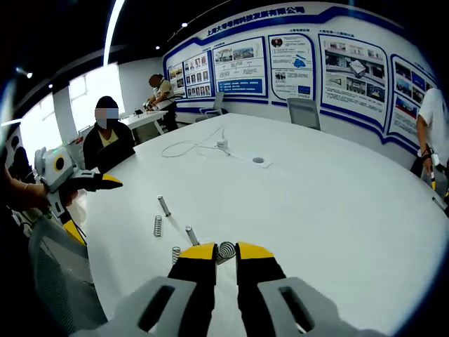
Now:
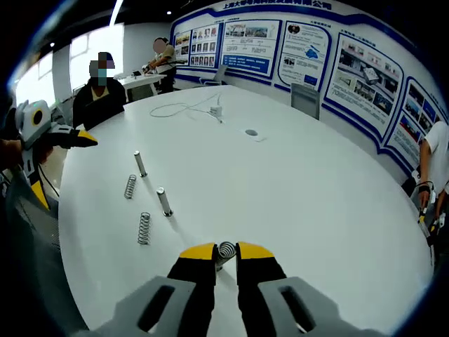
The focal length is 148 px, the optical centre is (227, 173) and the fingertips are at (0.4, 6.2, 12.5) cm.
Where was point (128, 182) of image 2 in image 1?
[154, 222]
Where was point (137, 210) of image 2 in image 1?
[168, 246]
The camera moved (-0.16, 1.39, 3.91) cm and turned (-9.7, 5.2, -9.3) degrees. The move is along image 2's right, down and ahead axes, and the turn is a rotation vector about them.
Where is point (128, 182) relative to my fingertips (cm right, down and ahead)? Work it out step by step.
Match in image 1: (154, 222)
Lens distortion: too large to triangulate
Estimated depth ≈ 24.9 cm
Right of the camera ≈ -19.9 cm
Down from the camera ≈ 1.7 cm
From the fingertips = (right, down, depth) − fingertips = (-19.9, 1.7, 24.9) − (0.4, 6.2, 12.5) = (-20.3, -4.5, 12.4) cm
If I closed now, would that point be between the fingertips? no
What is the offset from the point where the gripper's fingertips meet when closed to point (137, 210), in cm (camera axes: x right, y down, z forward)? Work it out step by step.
Match in image 1: (168, 246)
Lens distortion: too large to triangulate
Estimated depth ≈ 21.6 cm
Right of the camera ≈ -15.6 cm
Down from the camera ≈ 6.5 cm
From the fingertips = (right, down, depth) − fingertips = (-15.6, 6.5, 21.6) − (0.4, 6.2, 12.5) = (-16.0, 0.3, 9.1) cm
If I closed now, would that point be between the fingertips? no
